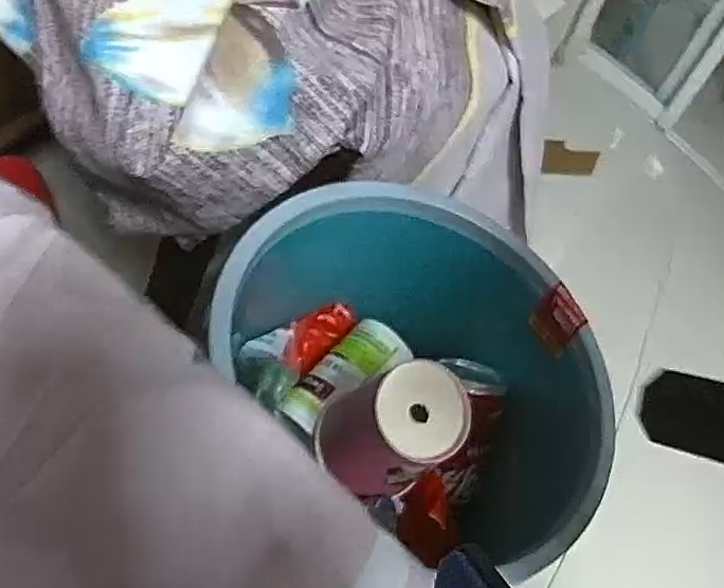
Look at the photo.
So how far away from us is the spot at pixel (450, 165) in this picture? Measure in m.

0.486m.

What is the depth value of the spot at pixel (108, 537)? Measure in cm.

16.2cm.

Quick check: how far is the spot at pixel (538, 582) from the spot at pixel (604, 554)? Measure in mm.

129mm.

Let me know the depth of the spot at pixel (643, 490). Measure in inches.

35.3in.

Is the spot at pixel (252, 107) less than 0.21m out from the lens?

No.

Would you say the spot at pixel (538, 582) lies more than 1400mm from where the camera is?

No.

